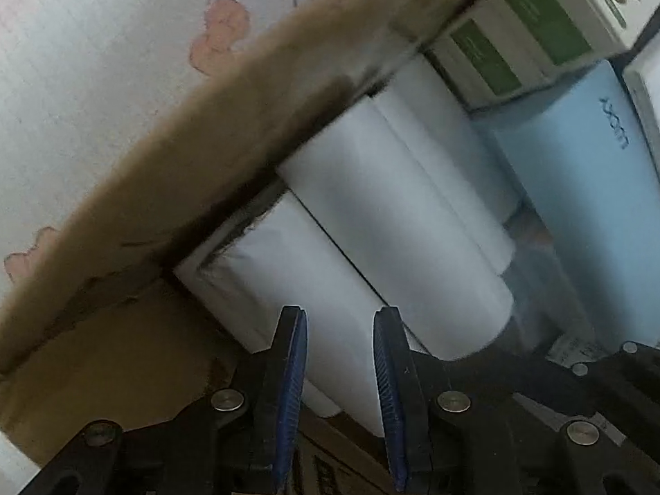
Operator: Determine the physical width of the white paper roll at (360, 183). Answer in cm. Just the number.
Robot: 4.1
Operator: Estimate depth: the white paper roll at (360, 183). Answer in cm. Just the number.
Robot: 14.6
